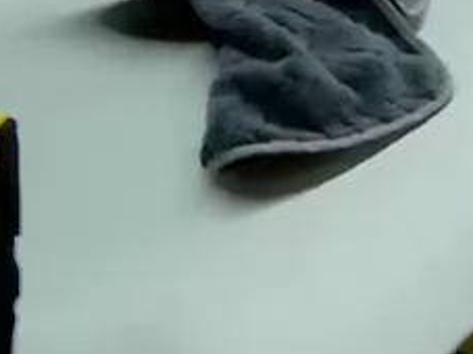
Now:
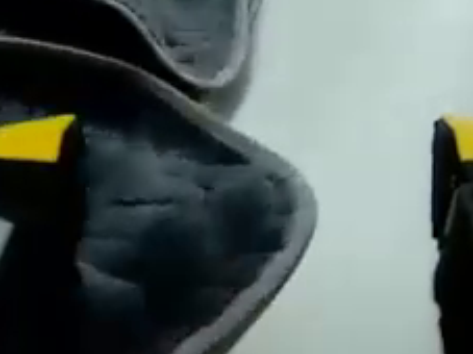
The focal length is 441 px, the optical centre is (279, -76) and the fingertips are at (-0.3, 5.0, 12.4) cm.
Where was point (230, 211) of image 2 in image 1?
[408, 73]
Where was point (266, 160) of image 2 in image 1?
[432, 57]
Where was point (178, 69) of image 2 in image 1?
out of view
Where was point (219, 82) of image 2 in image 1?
[411, 13]
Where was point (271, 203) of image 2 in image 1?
[432, 76]
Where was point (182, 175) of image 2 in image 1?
[382, 50]
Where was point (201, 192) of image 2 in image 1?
[393, 60]
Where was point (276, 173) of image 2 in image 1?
[436, 65]
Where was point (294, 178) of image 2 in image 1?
[445, 71]
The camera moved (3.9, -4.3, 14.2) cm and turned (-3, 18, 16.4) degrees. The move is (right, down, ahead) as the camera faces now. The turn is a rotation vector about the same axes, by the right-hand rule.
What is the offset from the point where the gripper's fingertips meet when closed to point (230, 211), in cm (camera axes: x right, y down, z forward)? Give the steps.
Match in image 1: (408, 73)
Lens distortion: too large to triangulate
Depth: about 14.3 cm
Right of the camera: about -1.9 cm
Down from the camera: about 11.1 cm
Offset = (right, down, depth) - fingertips = (-1.9, 11.1, 14.3) - (-0.3, 5.0, 12.4) = (-1.6, 6.1, 1.9) cm
Between the fingers? no
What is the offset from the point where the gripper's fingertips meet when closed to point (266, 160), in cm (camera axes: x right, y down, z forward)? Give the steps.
Match in image 1: (432, 57)
Lens distortion: too large to triangulate
Depth: about 16.6 cm
Right of the camera: about -0.5 cm
Down from the camera: about 9.9 cm
Offset = (right, down, depth) - fingertips = (-0.5, 9.9, 16.6) - (-0.3, 5.0, 12.4) = (-0.2, 4.9, 4.2) cm
Between the fingers? no
